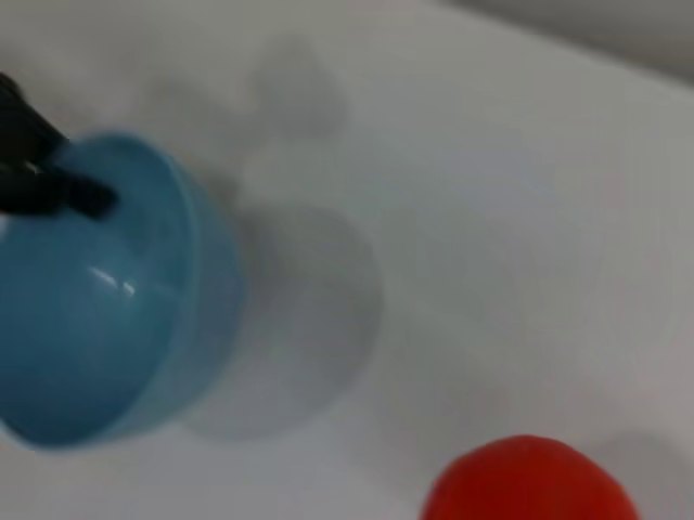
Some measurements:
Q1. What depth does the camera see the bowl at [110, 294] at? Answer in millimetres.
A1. I'd estimate 372 mm.

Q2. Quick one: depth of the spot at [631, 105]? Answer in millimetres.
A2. That's 394 mm.

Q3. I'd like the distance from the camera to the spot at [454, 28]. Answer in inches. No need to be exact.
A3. 18 in.

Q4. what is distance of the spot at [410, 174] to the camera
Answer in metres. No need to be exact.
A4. Roughly 0.41 m.

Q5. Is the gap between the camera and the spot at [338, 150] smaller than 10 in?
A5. no

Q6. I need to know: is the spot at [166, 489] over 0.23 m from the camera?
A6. yes

